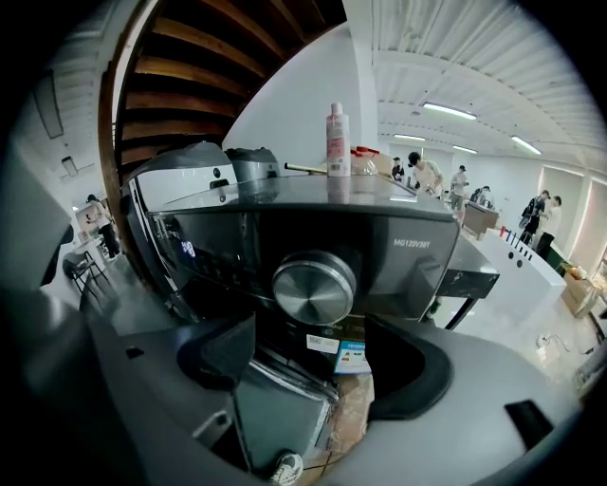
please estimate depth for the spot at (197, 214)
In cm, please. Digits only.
13.5
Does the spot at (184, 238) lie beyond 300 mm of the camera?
Nope.
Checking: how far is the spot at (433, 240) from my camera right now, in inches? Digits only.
3.0
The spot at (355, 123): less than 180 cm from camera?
Yep.
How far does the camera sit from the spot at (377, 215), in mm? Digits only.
83
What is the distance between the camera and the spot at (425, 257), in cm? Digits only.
8.1
